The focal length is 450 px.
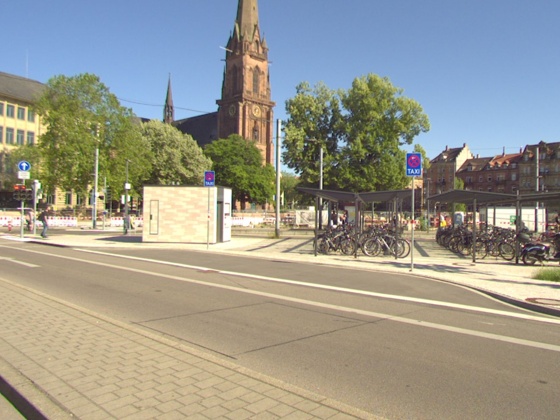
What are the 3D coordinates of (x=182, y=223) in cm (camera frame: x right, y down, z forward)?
(-476, 67, 2287)

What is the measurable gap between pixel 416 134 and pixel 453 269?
49.1m

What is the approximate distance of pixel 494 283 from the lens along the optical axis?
1000 cm

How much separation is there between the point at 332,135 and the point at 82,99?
116 ft

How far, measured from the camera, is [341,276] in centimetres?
1128

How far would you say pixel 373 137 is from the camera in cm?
5749

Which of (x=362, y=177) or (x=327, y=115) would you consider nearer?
(x=362, y=177)

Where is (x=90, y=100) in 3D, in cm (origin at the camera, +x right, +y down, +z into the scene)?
(-2629, -1493, 6535)

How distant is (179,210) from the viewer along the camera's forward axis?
75.0ft

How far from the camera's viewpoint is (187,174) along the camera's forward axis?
73.2 meters

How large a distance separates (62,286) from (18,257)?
856cm

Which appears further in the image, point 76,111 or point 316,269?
point 76,111

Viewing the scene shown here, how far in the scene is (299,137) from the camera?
6040cm

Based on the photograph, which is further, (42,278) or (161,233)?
(161,233)

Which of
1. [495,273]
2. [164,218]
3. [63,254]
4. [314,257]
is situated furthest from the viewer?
[164,218]

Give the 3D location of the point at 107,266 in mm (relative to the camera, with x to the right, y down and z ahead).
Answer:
(-5025, 1605, 13796)

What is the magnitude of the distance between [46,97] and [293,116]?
34.8m

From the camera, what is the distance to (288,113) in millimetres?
63673

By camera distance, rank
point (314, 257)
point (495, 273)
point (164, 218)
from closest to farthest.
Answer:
point (495, 273) → point (314, 257) → point (164, 218)

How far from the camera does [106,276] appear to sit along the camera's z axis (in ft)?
36.6

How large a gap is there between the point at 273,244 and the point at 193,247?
4.73 m

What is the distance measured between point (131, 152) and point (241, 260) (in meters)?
56.2

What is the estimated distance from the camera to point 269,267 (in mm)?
13265
